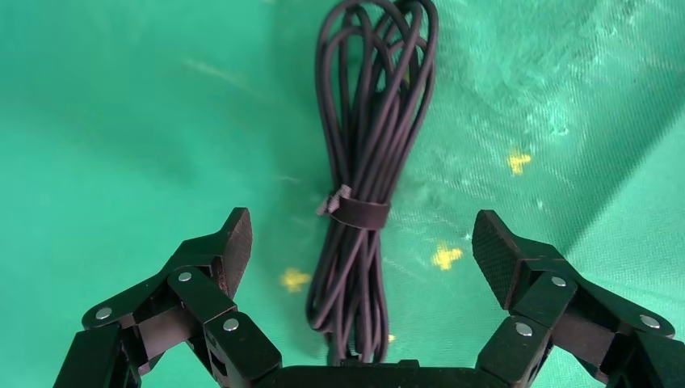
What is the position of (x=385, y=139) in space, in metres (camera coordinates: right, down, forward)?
(0.019, -0.027, 0.159)

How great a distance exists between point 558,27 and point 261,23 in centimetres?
14.1

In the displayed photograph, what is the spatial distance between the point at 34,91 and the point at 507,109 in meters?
0.24

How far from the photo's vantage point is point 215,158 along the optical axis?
184mm

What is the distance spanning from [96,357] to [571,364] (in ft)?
0.75

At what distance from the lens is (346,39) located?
16.2 cm

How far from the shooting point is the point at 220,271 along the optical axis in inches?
4.72

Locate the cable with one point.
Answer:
(363,186)

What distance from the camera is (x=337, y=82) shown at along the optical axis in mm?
172

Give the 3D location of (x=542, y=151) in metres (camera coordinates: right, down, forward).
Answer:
(0.100, -0.023, 0.175)

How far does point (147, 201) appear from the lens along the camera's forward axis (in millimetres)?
190

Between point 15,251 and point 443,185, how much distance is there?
0.24m

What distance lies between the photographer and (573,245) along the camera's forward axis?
184mm

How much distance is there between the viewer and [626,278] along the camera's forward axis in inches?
7.36

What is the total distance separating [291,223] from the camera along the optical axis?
0.19 meters

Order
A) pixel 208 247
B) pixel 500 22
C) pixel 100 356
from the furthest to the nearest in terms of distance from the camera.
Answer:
pixel 500 22, pixel 208 247, pixel 100 356

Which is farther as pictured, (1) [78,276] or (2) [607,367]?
(1) [78,276]

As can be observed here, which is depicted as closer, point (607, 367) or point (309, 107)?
point (607, 367)
